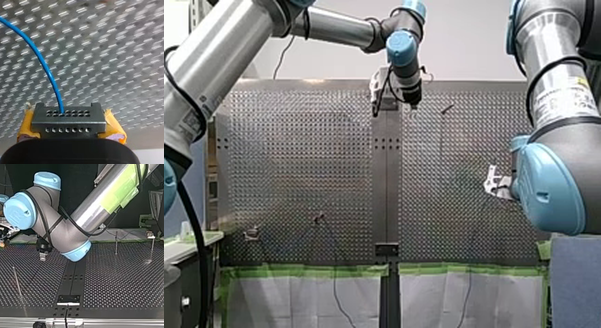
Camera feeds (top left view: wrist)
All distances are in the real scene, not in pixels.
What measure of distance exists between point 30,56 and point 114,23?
0.114m

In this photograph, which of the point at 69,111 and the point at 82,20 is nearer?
the point at 69,111

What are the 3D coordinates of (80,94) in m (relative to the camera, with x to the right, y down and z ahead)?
(-0.003, 0.018, 0.309)

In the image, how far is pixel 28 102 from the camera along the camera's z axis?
0.325 meters

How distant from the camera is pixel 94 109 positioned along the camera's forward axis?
0.405 ft

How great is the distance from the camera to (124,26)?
240 millimetres

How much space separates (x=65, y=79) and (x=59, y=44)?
2.21 inches

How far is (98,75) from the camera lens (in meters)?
0.285

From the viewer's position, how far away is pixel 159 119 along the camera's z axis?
0.338 metres

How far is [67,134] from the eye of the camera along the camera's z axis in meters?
0.112

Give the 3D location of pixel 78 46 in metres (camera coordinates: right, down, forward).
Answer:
(-0.005, -0.044, 0.258)

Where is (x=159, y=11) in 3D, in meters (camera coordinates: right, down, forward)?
(0.082, -0.075, 0.229)

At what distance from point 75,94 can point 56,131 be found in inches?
7.85

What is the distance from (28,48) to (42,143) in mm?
202

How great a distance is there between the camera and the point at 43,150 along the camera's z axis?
2.97 inches

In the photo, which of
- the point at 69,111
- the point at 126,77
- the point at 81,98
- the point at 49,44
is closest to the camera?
the point at 69,111

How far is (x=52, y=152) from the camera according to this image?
2.96 inches

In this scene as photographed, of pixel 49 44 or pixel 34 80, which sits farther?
pixel 34 80

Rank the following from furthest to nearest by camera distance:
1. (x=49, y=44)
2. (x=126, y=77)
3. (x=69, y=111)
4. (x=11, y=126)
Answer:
(x=11, y=126) → (x=126, y=77) → (x=49, y=44) → (x=69, y=111)

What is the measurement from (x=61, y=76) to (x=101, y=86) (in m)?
0.058

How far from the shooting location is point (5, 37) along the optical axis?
25.3 centimetres

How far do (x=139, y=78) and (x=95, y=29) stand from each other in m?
0.095
